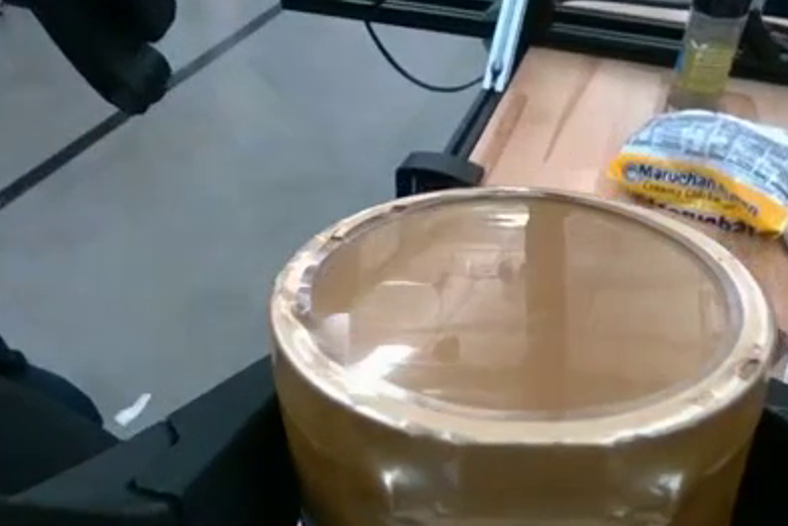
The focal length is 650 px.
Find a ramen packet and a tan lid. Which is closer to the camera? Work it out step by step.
Ramen packet: pixel (724, 167), depth ≈ 43.1 cm
Tan lid: pixel (502, 316), depth ≈ 9.1 cm
Depths: 9.1 < 43.1
Closer to the camera: tan lid
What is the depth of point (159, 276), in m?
1.596
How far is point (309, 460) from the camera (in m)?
0.074
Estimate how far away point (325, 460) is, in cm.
7.1
